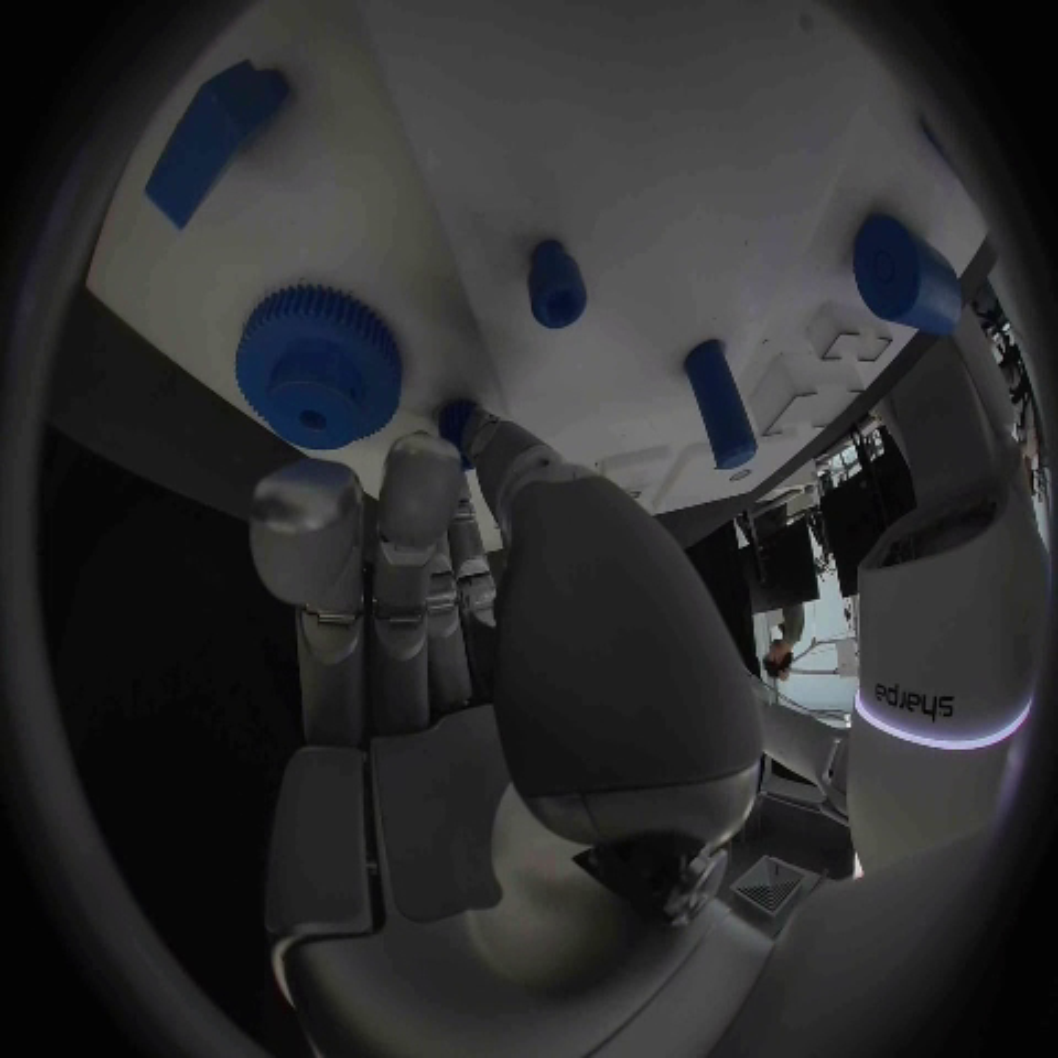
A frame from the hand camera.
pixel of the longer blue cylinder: 719,400
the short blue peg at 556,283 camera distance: 5.5 cm
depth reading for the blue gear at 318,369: 7.2 cm
